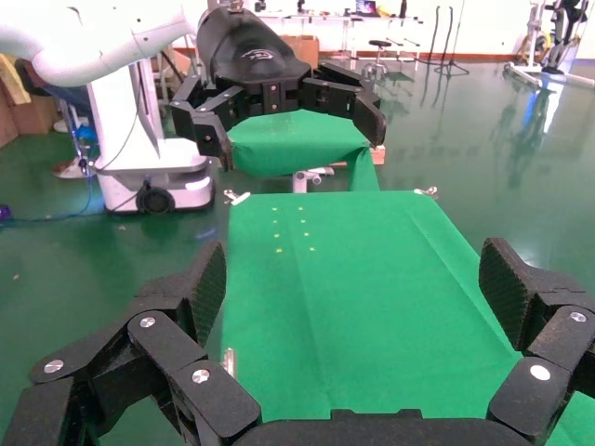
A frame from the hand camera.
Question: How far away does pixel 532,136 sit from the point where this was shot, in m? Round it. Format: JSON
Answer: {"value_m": 2.6}

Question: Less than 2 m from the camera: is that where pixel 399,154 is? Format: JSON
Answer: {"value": false}

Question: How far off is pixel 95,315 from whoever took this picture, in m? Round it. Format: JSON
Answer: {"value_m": 1.3}

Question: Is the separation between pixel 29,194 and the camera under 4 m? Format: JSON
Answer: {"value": true}

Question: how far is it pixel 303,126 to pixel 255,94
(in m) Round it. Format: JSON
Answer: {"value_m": 1.2}

